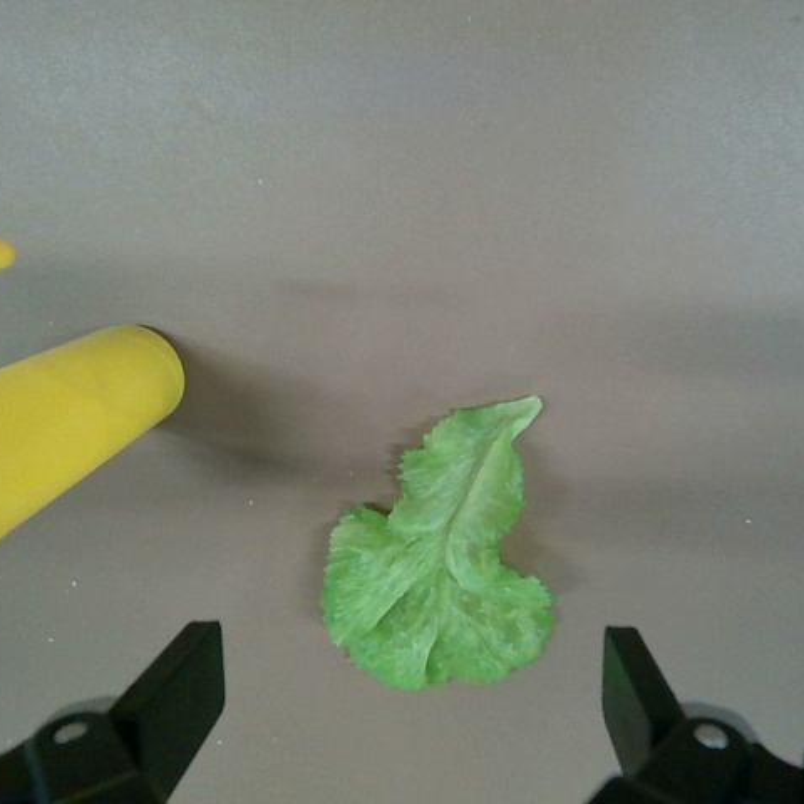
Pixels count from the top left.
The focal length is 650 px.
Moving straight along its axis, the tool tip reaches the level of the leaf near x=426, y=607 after 16cm.
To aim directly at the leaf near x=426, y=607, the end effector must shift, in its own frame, down.
